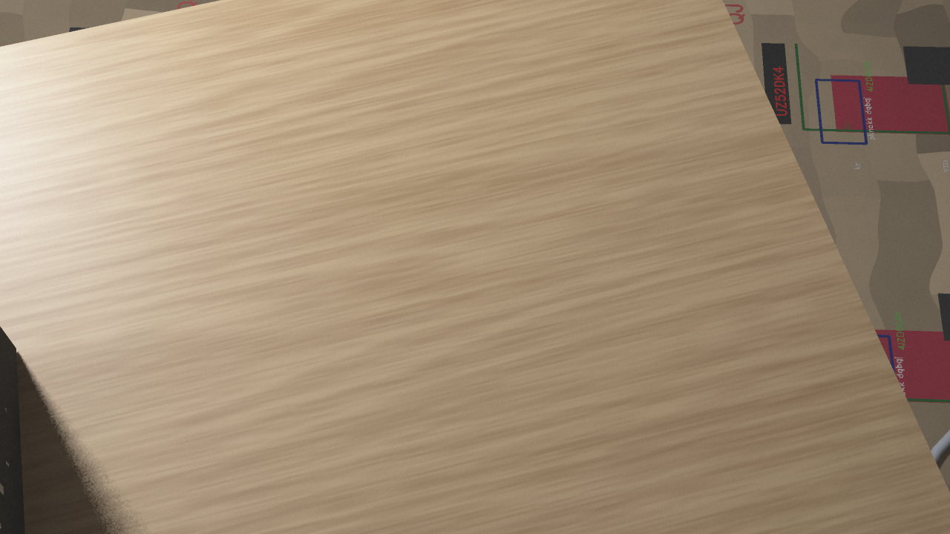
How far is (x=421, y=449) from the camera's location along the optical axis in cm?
36.9

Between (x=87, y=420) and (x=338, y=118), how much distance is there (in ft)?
0.403

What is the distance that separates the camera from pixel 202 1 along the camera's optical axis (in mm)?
1075

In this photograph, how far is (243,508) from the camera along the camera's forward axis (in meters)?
0.362

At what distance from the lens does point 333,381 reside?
1.248 ft

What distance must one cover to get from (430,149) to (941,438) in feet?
1.867

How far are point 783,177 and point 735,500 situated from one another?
0.107 m

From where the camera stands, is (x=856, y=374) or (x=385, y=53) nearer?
(x=856, y=374)

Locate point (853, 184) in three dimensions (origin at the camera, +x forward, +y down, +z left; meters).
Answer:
(0.973, -0.060, -0.277)

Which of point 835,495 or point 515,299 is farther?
point 515,299

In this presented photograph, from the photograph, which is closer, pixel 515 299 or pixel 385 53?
pixel 515 299

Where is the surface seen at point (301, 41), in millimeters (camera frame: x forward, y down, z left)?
(442, -75, 58)

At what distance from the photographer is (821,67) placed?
102.7cm

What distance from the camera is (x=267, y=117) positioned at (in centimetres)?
42.7

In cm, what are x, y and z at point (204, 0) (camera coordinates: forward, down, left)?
(107.5, -21.5, 21.8)

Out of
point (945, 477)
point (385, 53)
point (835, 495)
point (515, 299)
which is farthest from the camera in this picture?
point (945, 477)

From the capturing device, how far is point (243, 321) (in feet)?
1.282

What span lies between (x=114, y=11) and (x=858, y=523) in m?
0.861

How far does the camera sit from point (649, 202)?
408 millimetres

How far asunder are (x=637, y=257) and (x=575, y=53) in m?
0.079

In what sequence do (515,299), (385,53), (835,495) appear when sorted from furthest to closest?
(385,53) → (515,299) → (835,495)

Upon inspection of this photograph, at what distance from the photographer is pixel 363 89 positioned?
1.417 feet

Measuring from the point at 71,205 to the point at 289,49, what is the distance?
88 mm
